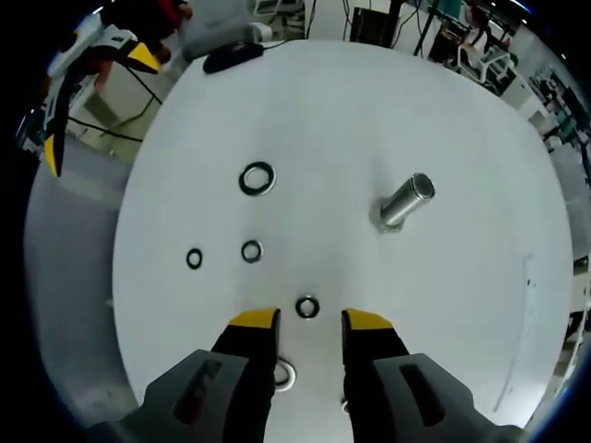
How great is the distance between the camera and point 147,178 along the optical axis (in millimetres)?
180

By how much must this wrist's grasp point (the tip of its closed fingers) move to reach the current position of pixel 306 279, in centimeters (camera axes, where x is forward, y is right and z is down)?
(2.3, -0.1, -2.0)

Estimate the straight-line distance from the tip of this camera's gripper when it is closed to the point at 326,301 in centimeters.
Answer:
2.4

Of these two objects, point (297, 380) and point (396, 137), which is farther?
point (396, 137)

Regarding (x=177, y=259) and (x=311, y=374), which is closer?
(x=311, y=374)

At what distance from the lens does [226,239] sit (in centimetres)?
15.8

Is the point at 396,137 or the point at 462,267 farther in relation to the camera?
the point at 396,137

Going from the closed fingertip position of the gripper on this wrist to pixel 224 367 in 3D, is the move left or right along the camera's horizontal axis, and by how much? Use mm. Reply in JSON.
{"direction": "left", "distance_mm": 32}

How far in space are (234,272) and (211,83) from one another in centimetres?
28.0

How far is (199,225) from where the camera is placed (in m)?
0.16

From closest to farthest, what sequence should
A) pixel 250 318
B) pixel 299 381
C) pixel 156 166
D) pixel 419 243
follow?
pixel 250 318, pixel 299 381, pixel 419 243, pixel 156 166

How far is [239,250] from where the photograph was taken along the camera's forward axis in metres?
0.15

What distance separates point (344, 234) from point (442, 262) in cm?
10.1

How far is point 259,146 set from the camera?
0.595ft

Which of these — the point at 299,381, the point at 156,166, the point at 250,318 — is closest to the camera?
the point at 250,318

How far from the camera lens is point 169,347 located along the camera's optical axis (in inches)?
5.18

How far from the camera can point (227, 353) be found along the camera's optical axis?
2.53 inches

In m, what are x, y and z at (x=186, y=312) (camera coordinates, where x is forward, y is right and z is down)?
(0.142, -0.104, 0.078)

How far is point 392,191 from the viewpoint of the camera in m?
0.17

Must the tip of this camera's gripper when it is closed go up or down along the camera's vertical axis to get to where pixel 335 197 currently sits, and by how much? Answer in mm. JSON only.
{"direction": "up", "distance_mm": 85}

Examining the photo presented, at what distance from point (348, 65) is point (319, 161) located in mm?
200

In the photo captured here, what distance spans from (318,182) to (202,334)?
171 mm

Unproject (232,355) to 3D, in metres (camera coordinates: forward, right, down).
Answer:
(0.062, -0.028, 0.051)

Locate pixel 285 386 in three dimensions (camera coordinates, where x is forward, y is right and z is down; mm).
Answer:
(124, -14, 135)

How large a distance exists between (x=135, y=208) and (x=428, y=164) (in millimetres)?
340

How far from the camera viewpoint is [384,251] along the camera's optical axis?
0.15 m

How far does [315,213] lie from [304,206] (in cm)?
1.1
